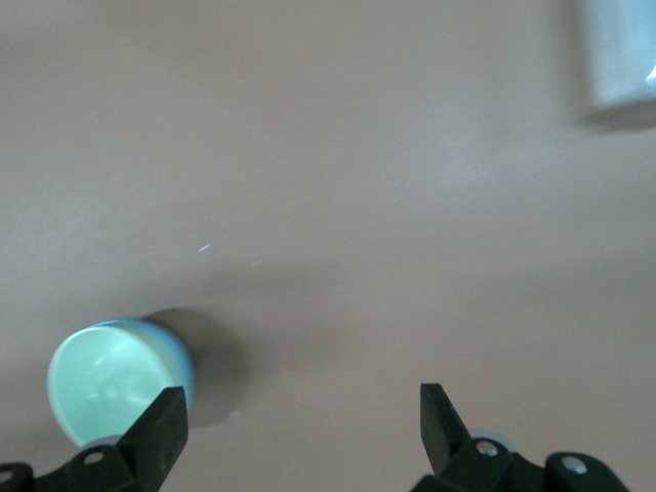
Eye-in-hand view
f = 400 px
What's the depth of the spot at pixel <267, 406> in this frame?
43.1 cm

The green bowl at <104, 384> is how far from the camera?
40.0 cm

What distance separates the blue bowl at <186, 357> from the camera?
41.0 cm

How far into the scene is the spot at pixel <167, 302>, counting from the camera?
42.2 cm

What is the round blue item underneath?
The mint-green cup or bowl.

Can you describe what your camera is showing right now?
A mint-green cup or bowl with a blue one beneath it sits on a plain greyish-beige surface near my black gripper fingers, with part of a pale, shiny object in the top right corner.

